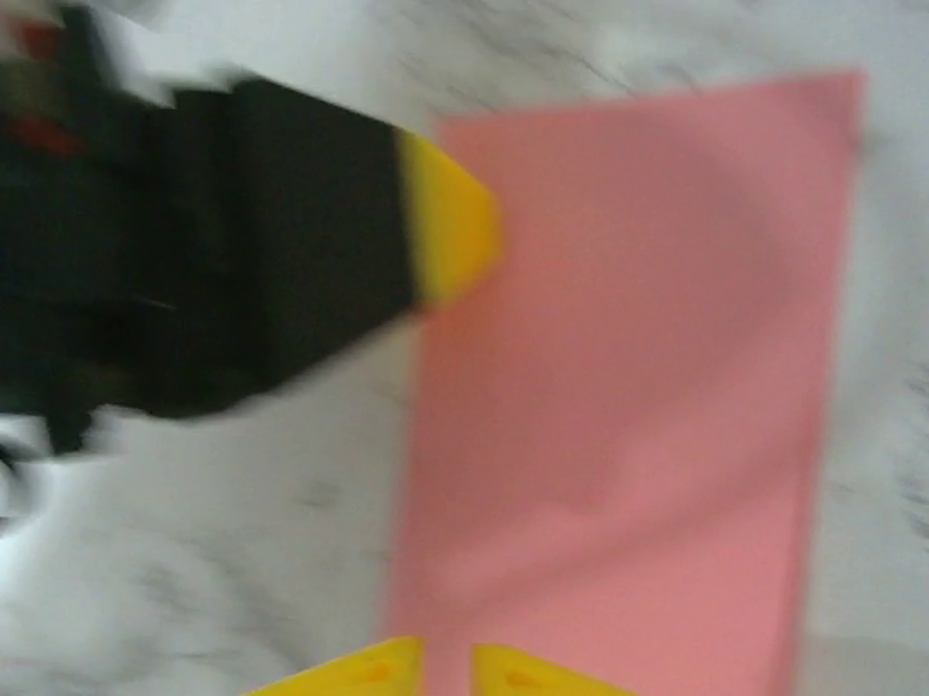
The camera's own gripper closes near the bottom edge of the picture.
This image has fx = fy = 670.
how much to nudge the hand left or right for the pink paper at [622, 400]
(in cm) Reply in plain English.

Seen from the wrist camera, the pink paper at [622, 400] is offset from the fingertips by 3.9 centimetres right.

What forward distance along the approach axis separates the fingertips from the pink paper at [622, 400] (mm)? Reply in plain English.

In the pointing direction, the distance still to close between the jaws and the pink paper at [622, 400] is 71 millimetres.

